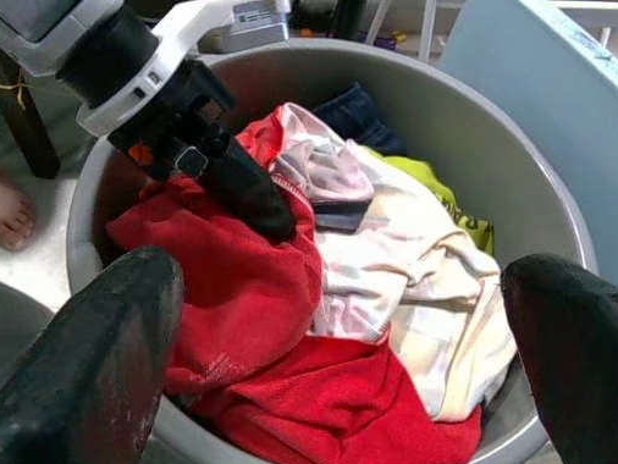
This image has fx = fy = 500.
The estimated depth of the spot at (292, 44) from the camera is 40.6 centimetres.
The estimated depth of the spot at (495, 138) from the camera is 40.0 centimetres.
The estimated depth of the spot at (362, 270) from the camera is 31.2 centimetres.
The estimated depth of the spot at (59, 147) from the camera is 109.5 centimetres.
